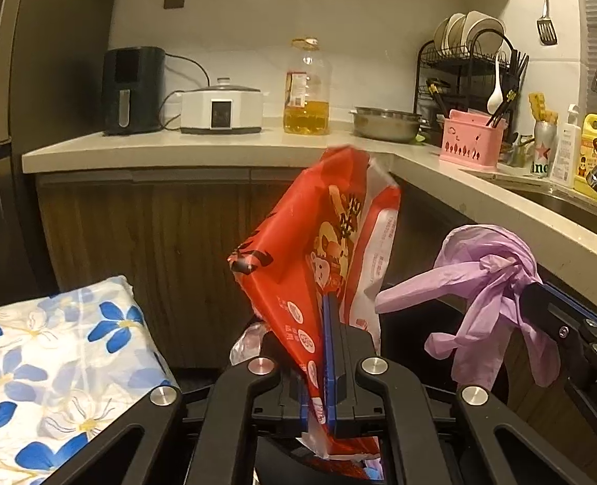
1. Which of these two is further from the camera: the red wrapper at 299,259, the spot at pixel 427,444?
red wrapper at 299,259
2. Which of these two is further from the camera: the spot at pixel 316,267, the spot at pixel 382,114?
spot at pixel 382,114
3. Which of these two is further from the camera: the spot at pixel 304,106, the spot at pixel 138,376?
spot at pixel 304,106
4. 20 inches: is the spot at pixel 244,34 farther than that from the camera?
yes
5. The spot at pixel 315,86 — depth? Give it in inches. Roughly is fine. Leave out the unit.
38
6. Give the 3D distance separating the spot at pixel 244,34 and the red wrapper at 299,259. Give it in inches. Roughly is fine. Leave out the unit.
48
